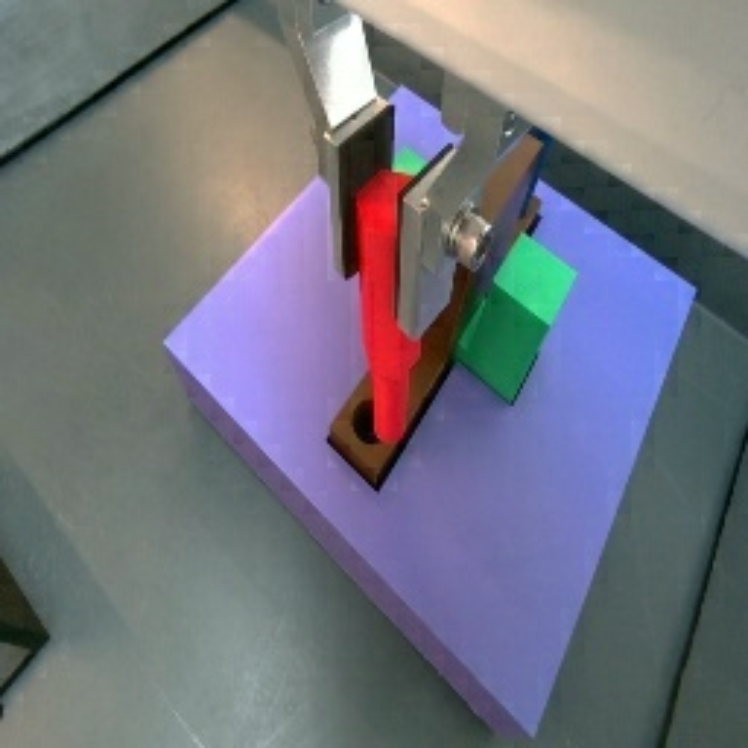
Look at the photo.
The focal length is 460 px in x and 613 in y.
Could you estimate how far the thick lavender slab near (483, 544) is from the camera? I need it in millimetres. Looks like 216 millimetres.
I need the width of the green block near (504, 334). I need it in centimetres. About 2.9 centimetres.
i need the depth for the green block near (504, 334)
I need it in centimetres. Approximately 22.1 centimetres.
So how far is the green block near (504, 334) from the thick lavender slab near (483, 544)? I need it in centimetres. I'd say 7.6 centimetres.
